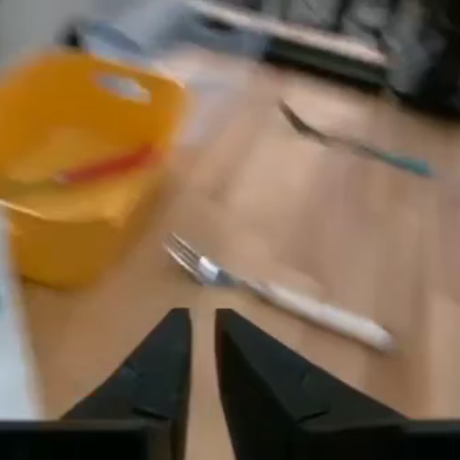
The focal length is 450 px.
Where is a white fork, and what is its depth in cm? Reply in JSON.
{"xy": [357, 328], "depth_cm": 30.6}
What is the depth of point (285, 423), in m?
0.061
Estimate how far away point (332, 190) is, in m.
0.430
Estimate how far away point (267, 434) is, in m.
0.068
